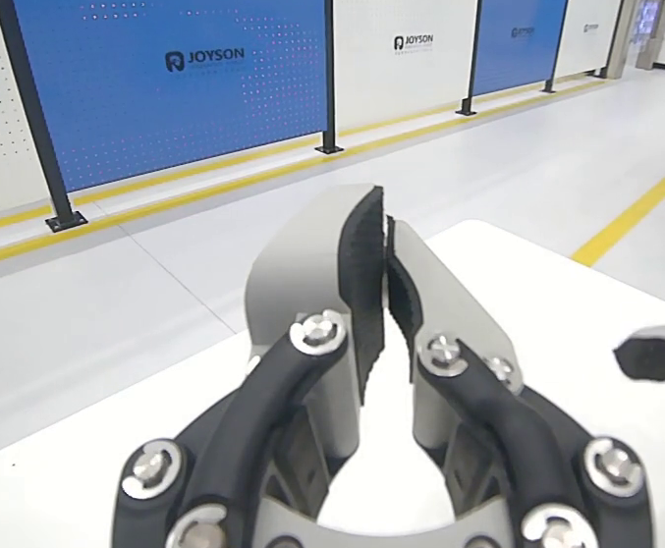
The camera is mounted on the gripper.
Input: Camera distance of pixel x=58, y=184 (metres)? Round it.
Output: roughly 1.96 m
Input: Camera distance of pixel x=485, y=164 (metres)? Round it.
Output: roughly 2.60 m
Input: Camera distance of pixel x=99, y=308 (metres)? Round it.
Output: roughly 1.61 m
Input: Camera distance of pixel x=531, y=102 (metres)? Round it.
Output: roughly 3.69 m
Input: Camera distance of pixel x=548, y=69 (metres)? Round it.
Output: roughly 3.96 m
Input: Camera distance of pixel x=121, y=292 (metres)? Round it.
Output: roughly 1.67 m
